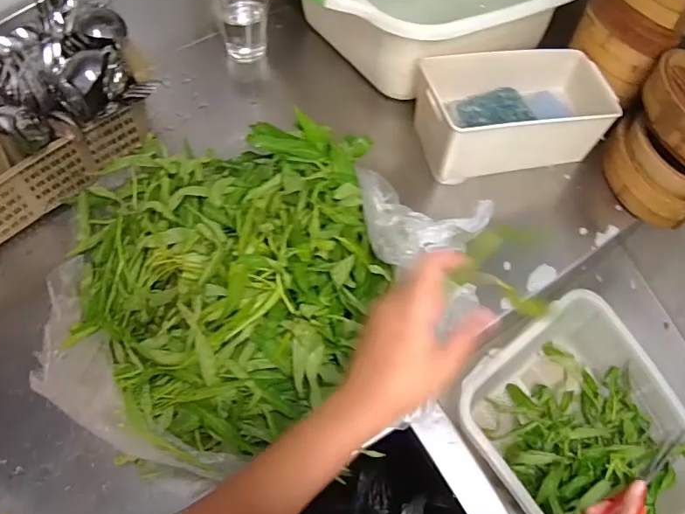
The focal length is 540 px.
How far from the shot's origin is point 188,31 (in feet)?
2.645

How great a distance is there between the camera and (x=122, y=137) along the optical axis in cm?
63.4

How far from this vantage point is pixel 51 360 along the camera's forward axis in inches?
19.68

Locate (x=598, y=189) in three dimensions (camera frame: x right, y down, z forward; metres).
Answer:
(0.396, -0.113, 0.764)

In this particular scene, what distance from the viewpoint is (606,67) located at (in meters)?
0.684

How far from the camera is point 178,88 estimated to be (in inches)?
29.85

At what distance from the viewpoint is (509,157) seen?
2.376 feet

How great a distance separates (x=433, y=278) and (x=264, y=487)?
0.630 feet

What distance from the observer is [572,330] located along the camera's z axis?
814mm

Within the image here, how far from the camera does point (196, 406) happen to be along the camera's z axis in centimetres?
45.3

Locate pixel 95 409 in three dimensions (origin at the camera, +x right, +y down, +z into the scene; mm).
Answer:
(-240, 144, 468)

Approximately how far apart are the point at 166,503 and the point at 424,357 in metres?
0.327

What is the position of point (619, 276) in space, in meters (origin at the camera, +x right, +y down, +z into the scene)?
(0.518, 0.022, 0.907)

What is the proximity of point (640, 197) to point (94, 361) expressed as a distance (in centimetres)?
73.6

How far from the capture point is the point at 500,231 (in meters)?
0.700
